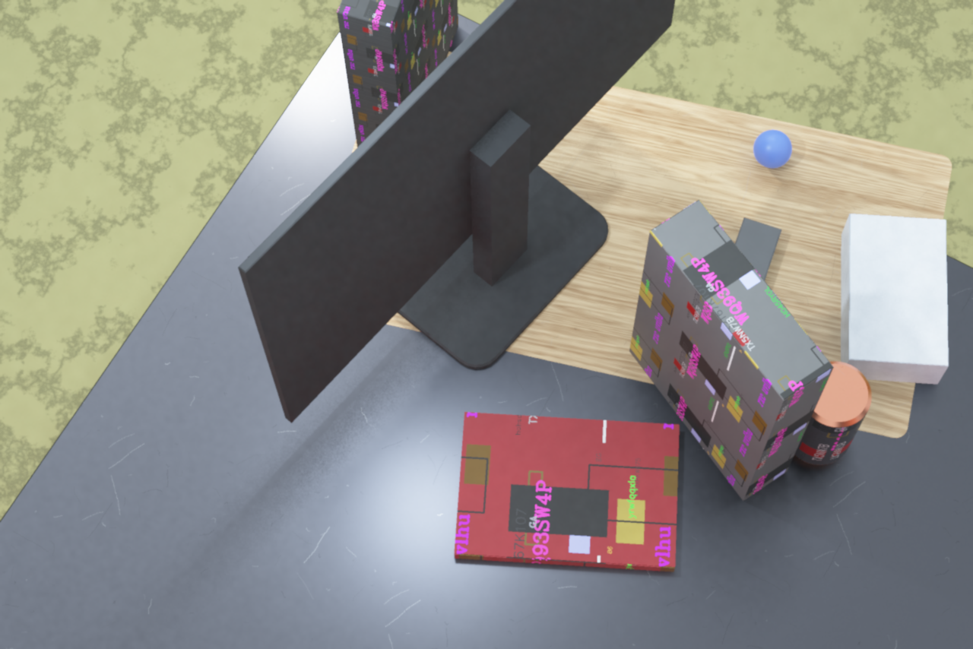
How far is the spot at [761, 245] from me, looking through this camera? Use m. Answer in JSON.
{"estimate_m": 1.96}
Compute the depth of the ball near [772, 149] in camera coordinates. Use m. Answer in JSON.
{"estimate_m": 1.98}
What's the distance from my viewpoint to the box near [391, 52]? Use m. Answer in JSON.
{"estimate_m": 1.80}
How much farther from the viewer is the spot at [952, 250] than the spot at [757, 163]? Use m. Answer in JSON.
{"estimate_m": 0.72}
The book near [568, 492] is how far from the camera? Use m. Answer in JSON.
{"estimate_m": 1.87}
